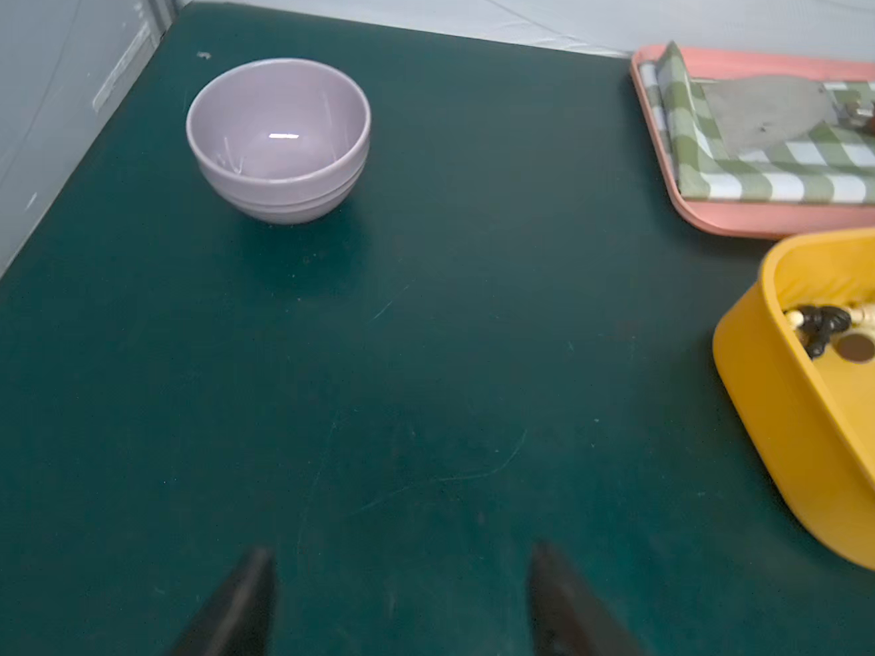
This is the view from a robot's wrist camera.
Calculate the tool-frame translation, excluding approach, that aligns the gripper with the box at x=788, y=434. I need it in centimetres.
19 centimetres right; 6 centimetres down
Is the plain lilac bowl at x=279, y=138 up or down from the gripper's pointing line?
up
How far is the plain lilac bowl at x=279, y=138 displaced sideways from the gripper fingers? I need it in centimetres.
9 centimetres left
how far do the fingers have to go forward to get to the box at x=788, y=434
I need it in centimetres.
11 centimetres
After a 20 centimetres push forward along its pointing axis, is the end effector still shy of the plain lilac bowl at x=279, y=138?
yes
